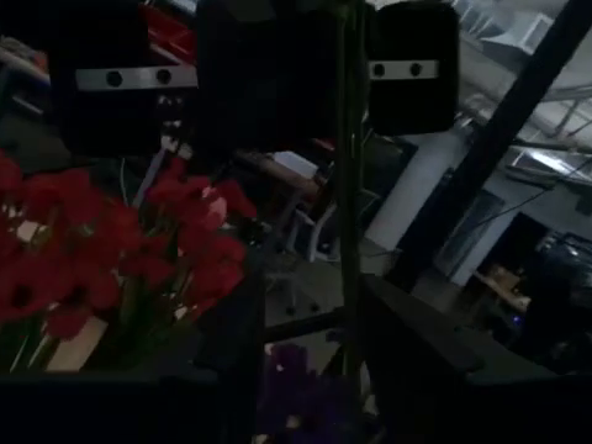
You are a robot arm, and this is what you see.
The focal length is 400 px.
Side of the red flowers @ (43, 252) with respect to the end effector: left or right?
From what I can see, left.
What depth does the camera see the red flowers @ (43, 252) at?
Looks like 179mm.
